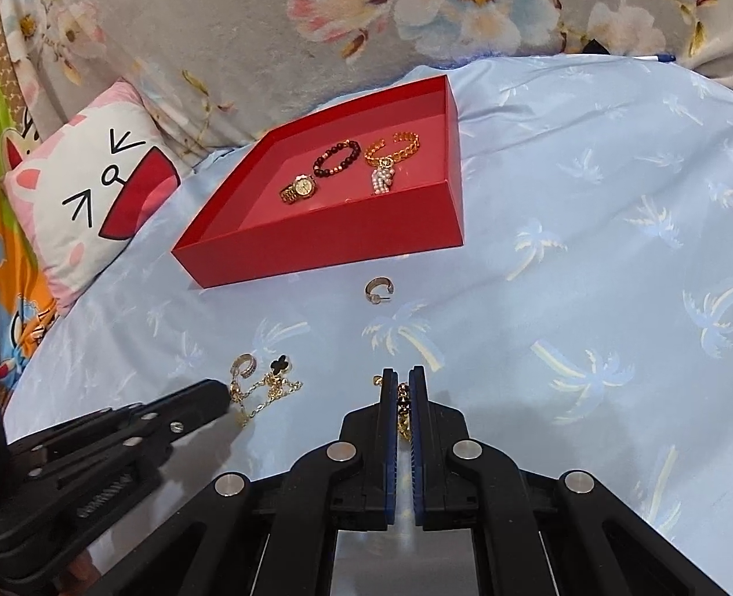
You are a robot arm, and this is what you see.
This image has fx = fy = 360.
- What's the distance to the spot at <206, 159> from the camera position (cm)? Return JSON.
- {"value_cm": 62.5}
- I'd like to know which is nearer the camera: the spot at <362, 224> or the spot at <630, 436>. Return JSON.
- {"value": "spot at <630, 436>"}
- What depth would a depth sensor at the camera report for the spot at <504, 119> (cm)? Return JSON.
- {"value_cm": 31.8}
- camera to the spot at <623, 163> distance pls
Report lengths in cm. Return JSON.
- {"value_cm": 22.1}
- Give me the depth of the spot at <685, 279>. Report lengths in cm. Return JSON.
- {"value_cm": 13.9}
- Judging from the image, how far is the spot at <630, 436> from the spot at <362, 224> (cm)? Return JSON.
- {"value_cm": 19.0}
- Measure the spot at <623, 163> to the spot at <685, 279>, straight line. Report lengths in cm. Return JSON.
- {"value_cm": 13.4}
